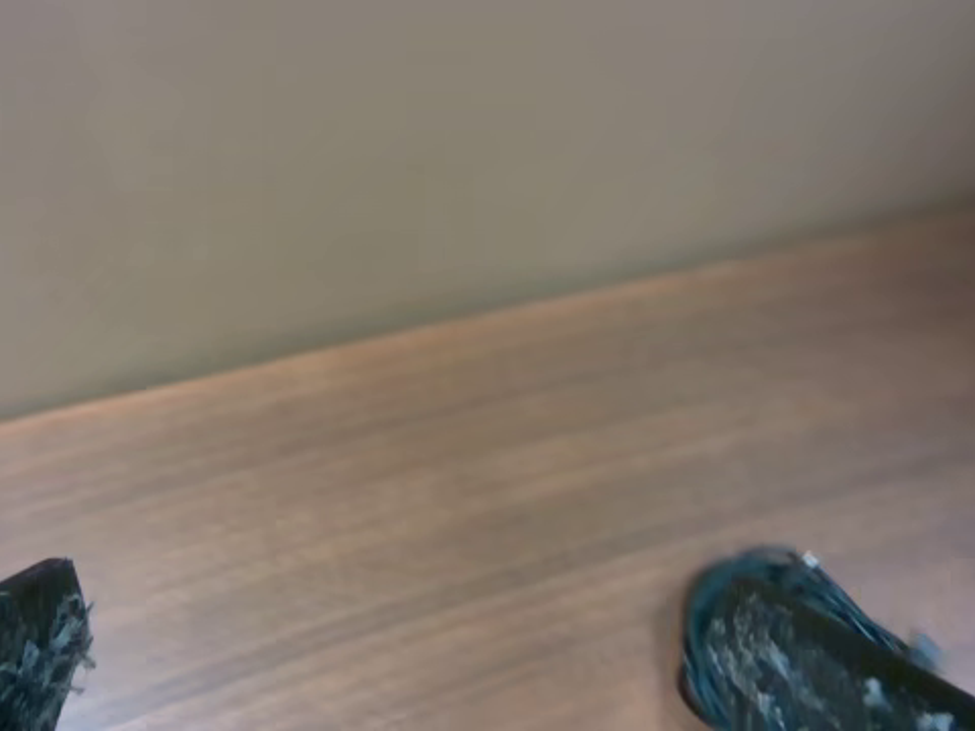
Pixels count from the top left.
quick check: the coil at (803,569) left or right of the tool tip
right
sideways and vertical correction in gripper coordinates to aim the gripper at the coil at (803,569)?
right: 22.5cm, then down: 19.3cm
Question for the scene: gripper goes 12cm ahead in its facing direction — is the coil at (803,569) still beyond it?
yes
